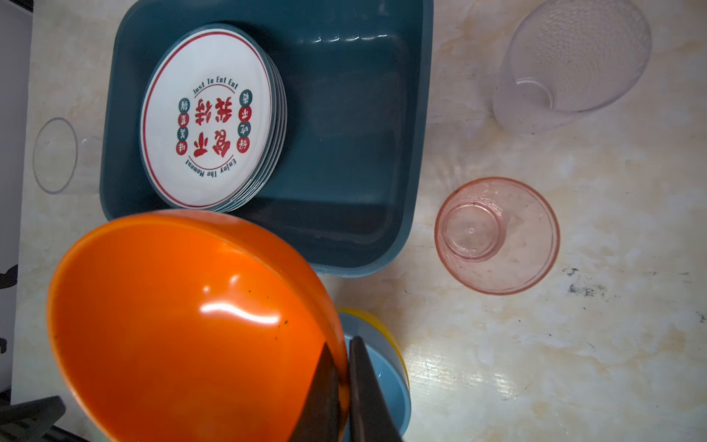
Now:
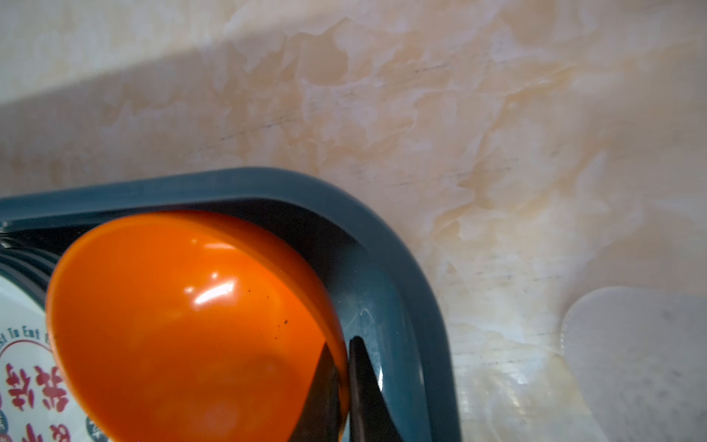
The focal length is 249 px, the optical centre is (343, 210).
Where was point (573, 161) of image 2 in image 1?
[513, 17]
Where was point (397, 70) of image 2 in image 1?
out of view
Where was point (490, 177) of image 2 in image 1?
[472, 24]
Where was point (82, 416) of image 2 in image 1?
[237, 123]
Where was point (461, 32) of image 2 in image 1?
out of view
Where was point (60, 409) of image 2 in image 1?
[224, 121]
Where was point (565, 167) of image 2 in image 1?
[509, 20]
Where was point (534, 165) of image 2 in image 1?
[494, 19]
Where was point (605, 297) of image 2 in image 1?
[519, 85]
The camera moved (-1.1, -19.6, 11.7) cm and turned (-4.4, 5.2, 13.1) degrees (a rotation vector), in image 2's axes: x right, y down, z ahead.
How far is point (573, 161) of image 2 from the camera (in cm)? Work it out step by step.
Match in image 1: (513, 17)
Lens distortion: small, but non-square pixels can throw off triangulation
Depth ≈ 11.4 cm
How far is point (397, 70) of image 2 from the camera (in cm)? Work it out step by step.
Match in image 1: out of view, so can't triangulate
Depth ≈ 12.5 cm
